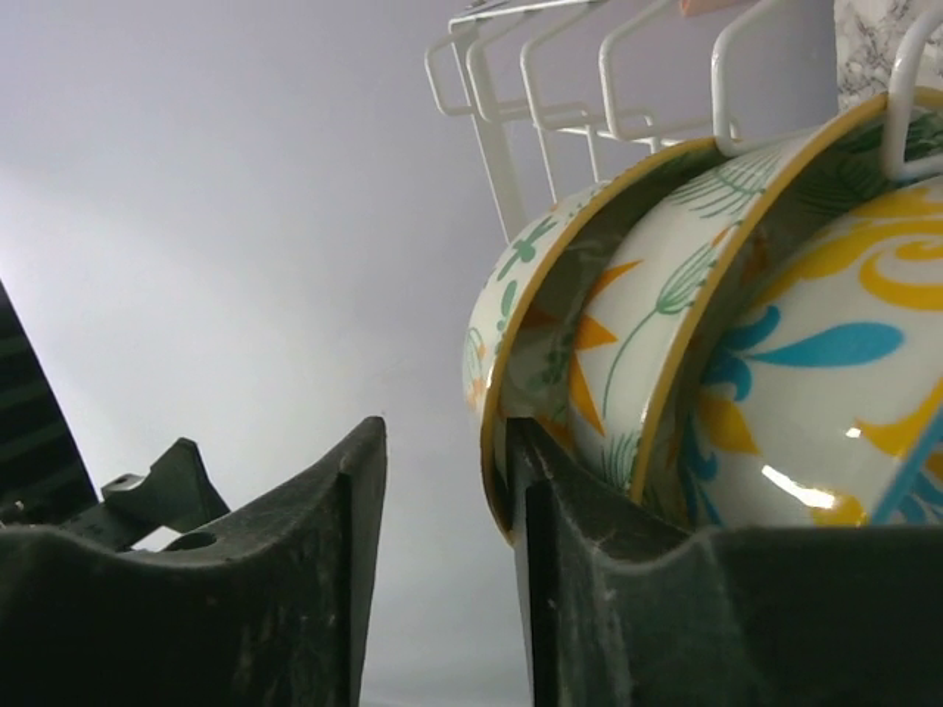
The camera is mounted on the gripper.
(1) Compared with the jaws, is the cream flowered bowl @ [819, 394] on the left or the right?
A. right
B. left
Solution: A
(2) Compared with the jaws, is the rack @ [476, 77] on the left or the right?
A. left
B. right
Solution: B
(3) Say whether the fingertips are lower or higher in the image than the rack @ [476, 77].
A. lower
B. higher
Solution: A
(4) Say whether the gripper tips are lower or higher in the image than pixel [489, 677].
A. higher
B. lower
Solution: A
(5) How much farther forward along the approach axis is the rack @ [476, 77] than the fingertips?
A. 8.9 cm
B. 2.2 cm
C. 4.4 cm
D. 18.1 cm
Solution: D
